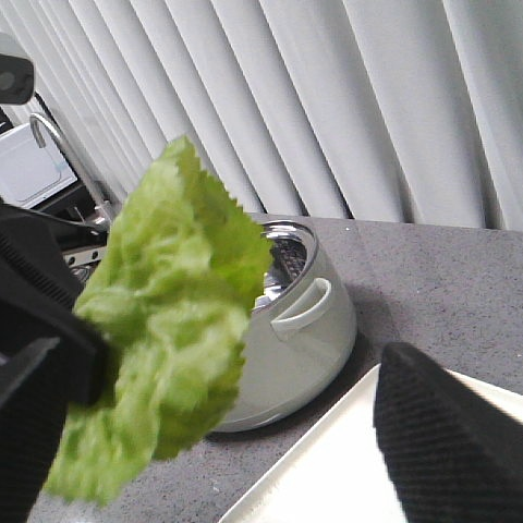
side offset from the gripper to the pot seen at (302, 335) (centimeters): right: 8.0
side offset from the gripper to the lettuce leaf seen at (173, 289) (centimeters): left: 1.4
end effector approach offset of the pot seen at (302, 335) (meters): 0.355
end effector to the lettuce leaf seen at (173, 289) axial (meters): 0.033
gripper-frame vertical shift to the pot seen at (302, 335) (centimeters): down: 19.7
